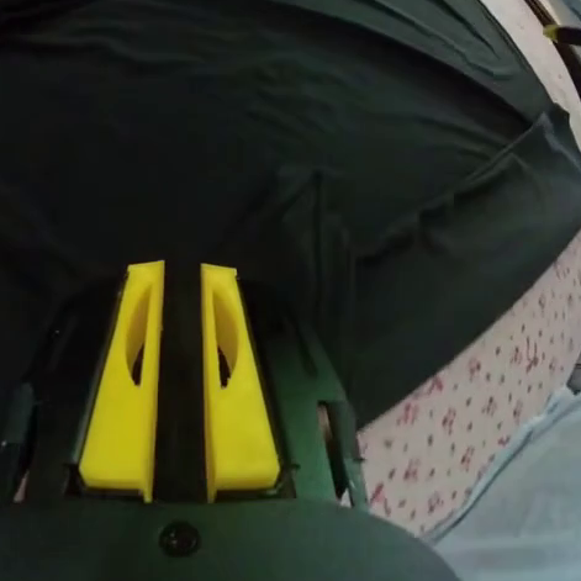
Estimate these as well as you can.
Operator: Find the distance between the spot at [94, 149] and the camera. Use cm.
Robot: 19.3 cm.
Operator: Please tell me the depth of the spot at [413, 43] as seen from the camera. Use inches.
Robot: 12.4 in.
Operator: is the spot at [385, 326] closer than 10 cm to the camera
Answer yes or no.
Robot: No.
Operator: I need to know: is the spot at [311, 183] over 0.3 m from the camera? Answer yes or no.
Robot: No.
